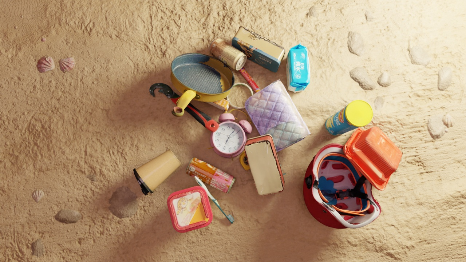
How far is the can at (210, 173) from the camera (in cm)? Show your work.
Edge pixels: (189, 164), (232, 186)
Actual size across the line of sight ~ 14.9 cm
Size in pixels = sqrt((232 - 189)**2 + (186 - 164)**2) = 48 px
Focal length ~ 330 px
Distance from the camera = focal length * actual size / size in pixels = 330 * 14.9 / 48 = 102.4 cm
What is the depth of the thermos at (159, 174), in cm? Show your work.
Edge pixels: (138, 183), (179, 161)
Actual size across the line of sight ~ 14.2 cm
Size in pixels = sqrt((179 - 138)**2 + (183 - 161)**2) = 47 px
Distance from the camera = focal length * actual size / size in pixels = 330 * 14.2 / 47 = 99.7 cm
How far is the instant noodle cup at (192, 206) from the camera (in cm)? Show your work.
Edge pixels: (169, 215), (210, 203)
Actual size across the line of sight ~ 12.3 cm
Size in pixels = sqrt((210 - 169)**2 + (215 - 203)**2) = 43 px
Distance from the camera = focal length * actual size / size in pixels = 330 * 12.3 / 43 = 94.4 cm
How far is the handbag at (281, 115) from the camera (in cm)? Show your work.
Edge pixels: (260, 90), (292, 144)
Actual size across the line of sight ~ 19.2 cm
Size in pixels = sqrt((292 - 260)**2 + (144 - 90)**2) = 63 px
Distance from the camera = focal length * actual size / size in pixels = 330 * 19.2 / 63 = 100.6 cm
